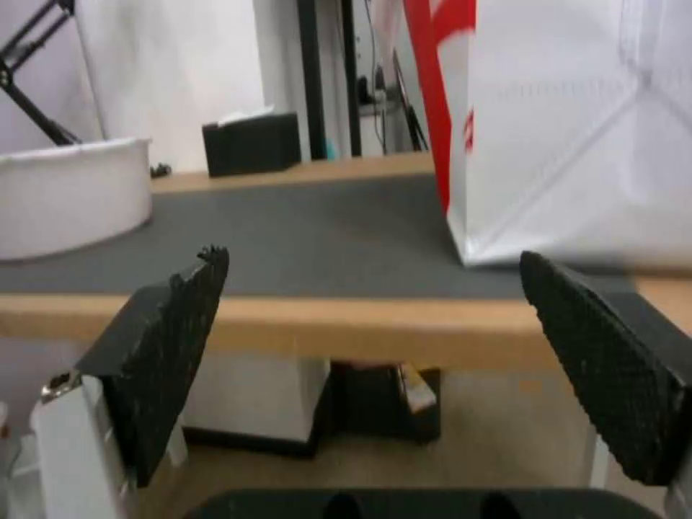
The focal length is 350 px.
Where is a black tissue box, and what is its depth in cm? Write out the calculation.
Location: (258, 145)
Edges: (205, 149), (299, 140)
Size in the image = sqrt((299 - 205)^2 + (149 - 140)^2) = 94 px
Real size: about 22.1 cm
Distance from the camera = focal length * real size / size in the image = 350 * 22.1 / 94 = 82.3 cm
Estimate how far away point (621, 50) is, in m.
0.204
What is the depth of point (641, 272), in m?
0.222
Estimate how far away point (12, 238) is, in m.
0.407
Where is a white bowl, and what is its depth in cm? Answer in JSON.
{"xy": [71, 197], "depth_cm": 40.9}
